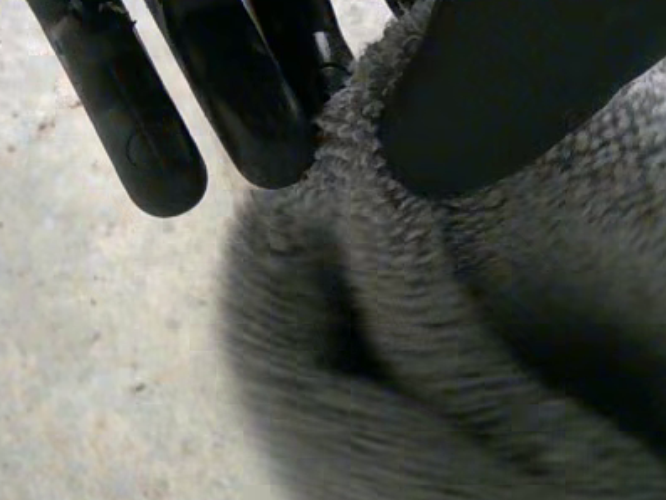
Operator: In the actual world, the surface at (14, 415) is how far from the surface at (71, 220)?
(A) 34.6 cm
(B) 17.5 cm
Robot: (B) 17.5 cm
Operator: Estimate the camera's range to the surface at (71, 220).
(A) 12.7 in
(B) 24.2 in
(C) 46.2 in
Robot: (B) 24.2 in
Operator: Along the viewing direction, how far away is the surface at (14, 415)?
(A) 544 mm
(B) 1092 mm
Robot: (A) 544 mm
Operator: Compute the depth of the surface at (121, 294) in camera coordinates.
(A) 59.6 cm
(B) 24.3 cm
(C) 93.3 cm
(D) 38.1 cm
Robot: (A) 59.6 cm
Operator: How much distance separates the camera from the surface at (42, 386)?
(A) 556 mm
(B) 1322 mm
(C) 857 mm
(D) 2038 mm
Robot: (A) 556 mm
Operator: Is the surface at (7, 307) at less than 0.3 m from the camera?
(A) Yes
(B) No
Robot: (B) No
